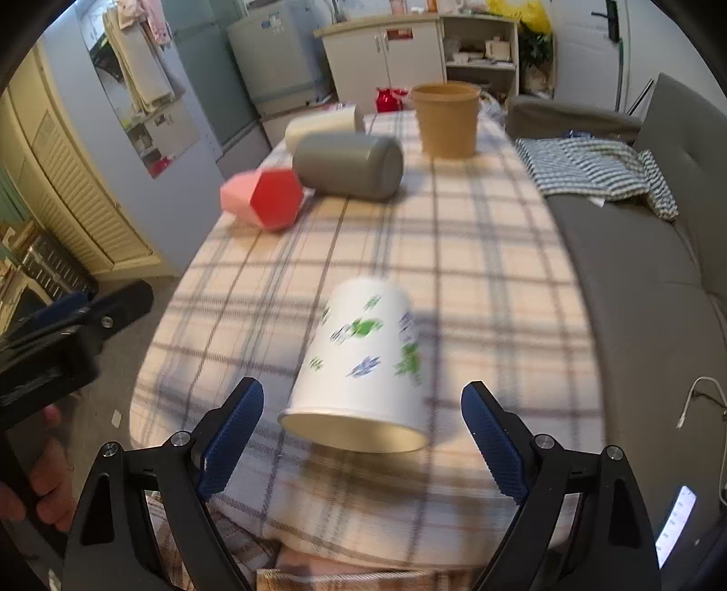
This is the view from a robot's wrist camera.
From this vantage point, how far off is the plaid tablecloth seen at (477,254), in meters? Approximately 0.215 meters
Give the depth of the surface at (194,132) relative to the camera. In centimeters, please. Approximately 106.4 centimeters
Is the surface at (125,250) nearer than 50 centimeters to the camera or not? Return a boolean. False
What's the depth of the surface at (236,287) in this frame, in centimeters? Approximately 25.0 centimeters
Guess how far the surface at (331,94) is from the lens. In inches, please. Approximately 59.8 inches
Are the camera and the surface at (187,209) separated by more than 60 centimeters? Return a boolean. True
